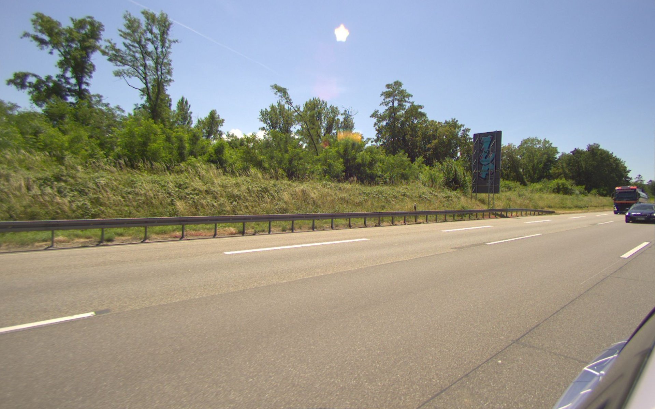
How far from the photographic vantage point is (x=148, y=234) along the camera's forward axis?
1267cm

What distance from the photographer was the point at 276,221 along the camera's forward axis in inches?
685

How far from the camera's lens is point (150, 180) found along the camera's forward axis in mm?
16265

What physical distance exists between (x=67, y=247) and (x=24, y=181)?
4.33 m

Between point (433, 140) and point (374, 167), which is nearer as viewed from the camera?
point (374, 167)

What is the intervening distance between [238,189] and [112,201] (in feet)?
19.8

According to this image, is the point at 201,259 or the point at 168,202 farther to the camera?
the point at 168,202

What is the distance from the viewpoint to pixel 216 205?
1613 cm

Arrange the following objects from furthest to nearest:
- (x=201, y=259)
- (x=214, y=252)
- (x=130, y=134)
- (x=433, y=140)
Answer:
(x=433, y=140), (x=130, y=134), (x=214, y=252), (x=201, y=259)

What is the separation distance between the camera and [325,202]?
21625mm

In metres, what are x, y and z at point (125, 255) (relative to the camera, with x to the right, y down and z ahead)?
(-5.30, 1.41, 9.07)

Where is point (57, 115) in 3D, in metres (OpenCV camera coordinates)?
(-21.98, -6.78, 27.97)

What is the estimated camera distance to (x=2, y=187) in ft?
39.9

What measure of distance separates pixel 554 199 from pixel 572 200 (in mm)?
8193

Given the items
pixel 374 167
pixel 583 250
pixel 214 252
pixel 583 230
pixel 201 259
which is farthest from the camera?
pixel 374 167

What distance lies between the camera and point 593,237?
539 inches

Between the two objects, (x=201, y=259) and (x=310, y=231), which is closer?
(x=201, y=259)

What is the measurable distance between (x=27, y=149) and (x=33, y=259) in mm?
12067

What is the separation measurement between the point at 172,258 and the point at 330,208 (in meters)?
13.0

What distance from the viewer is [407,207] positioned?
2524 cm

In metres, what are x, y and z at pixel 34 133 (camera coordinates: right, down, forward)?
(-17.55, -3.92, 20.58)

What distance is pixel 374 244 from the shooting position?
37.1ft

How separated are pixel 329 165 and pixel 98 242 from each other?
1986 centimetres
